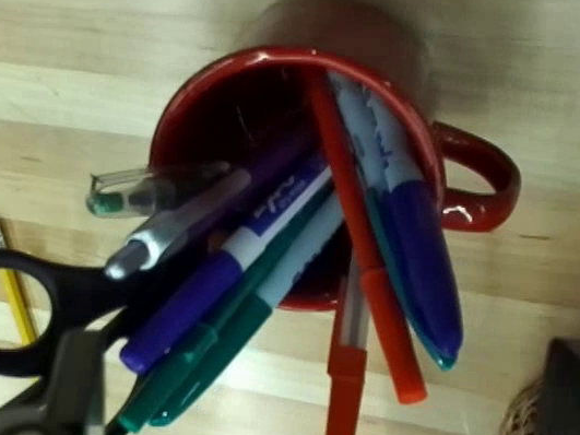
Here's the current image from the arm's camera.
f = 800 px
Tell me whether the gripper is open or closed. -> The gripper looks open, with its dark fingers apart at the lower left and lower right edges.
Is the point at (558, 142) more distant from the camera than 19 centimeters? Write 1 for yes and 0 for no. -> 1
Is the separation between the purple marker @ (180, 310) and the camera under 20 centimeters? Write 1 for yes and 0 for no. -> 0
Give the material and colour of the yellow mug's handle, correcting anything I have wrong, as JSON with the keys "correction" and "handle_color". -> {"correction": "The mug is red, not yellow, and its handle looks glossy, like glazed ceramic.", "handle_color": "red"}
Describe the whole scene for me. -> A glossy container with a handle rests on a light wood-grain surface, packed with pens and markers in blue-purple, green and red. A black looped handle, like that of scissors, is at the left, with a thin yellow object beside it. Dark, blurry shapes that look like gripper fingers show at the lower edges.
